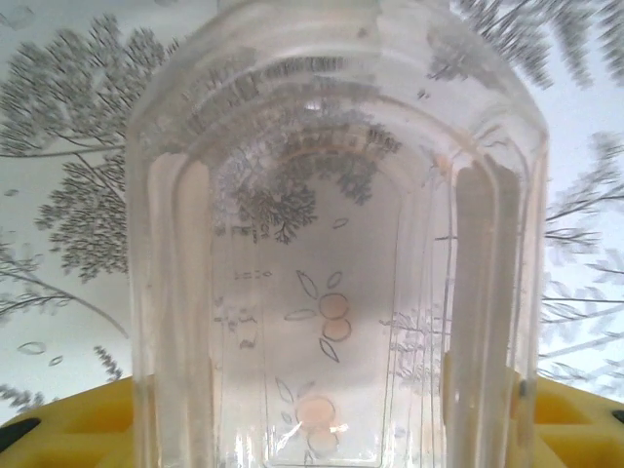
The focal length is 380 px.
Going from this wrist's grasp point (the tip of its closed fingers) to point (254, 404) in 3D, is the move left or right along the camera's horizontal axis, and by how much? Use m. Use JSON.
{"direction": "left", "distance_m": 0.022}

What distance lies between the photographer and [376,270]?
126 mm

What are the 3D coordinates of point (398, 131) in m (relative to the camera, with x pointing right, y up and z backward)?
(0.027, 0.034, -0.125)

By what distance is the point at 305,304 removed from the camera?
12.7 cm

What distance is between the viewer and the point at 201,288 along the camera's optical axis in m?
0.13

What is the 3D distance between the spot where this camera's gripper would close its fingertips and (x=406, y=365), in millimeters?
45

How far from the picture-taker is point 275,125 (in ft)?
0.41

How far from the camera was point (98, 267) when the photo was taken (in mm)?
128

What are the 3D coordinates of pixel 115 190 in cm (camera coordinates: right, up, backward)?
(-6.8, 1.5, -12.8)

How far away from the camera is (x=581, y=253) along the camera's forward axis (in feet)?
0.41

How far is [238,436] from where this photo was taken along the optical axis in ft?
0.42

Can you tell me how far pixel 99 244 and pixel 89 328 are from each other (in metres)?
0.03

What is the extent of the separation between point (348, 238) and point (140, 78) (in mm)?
88

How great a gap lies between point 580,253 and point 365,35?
101 mm

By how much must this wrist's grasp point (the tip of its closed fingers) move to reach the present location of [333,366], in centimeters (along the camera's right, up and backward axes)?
(0.4, -1.0, -3.3)

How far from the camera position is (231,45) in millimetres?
126

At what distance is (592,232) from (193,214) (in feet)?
0.43

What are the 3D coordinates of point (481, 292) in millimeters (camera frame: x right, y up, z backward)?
(55, -19, -126)

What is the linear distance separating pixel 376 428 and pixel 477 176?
0.298 ft

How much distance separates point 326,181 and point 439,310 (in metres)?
0.06

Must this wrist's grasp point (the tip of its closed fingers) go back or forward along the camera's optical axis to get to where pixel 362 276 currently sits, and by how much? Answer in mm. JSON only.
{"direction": "forward", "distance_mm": 33}

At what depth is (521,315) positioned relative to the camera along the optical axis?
0.13m
